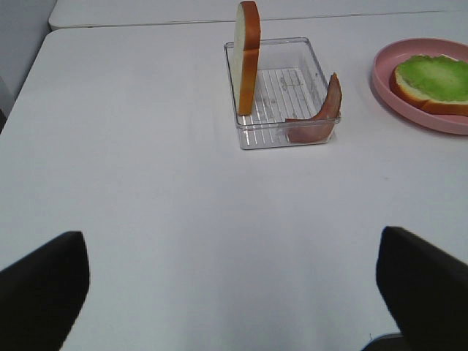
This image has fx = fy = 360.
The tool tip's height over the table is 24.9 centimetres.
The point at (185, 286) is 0.0 centimetres above the table.
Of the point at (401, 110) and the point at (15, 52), the point at (15, 52) is higher.
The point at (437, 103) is 2.8 centimetres above the table.
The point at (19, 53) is 2.9 centimetres above the table.
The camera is 36.2 centimetres above the table.
